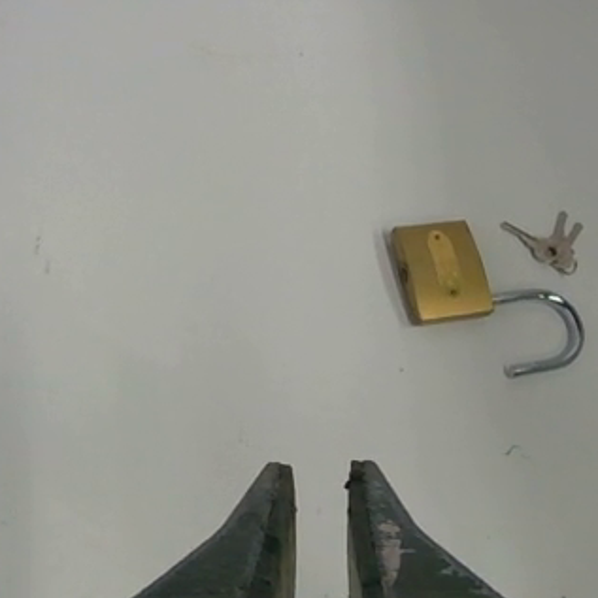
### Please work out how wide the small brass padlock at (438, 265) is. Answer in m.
~0.054m.

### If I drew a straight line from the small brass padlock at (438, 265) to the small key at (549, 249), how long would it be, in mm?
~90mm.

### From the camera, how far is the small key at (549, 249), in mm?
~550mm.

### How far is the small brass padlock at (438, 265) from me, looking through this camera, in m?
~0.512m.

